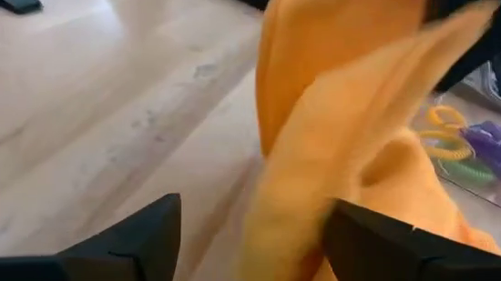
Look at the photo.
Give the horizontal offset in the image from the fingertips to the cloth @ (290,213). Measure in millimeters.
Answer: right: 13 mm
